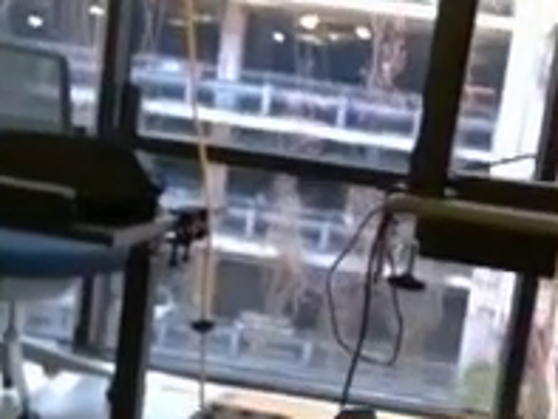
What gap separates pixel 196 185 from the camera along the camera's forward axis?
336.7cm

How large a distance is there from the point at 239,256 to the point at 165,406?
0.80m

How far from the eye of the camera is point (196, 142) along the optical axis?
10.937 ft

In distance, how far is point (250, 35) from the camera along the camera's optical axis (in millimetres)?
3302

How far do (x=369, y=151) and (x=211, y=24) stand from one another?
2.323ft

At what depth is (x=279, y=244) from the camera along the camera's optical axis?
3302 millimetres

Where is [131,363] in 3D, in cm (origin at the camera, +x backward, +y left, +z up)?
(-210.4, 32.7, -35.3)

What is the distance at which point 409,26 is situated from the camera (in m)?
3.22

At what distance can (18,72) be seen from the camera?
3043 mm

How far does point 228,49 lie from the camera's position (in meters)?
3.32

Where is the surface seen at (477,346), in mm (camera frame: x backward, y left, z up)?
(-3171, -706, -487)

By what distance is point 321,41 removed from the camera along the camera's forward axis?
10.720ft

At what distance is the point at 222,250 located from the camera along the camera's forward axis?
10.886 feet

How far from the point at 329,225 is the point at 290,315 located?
35.6 centimetres

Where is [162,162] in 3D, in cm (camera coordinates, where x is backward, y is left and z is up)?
(-337.5, 40.2, 15.9)

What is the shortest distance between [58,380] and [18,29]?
4.030 feet
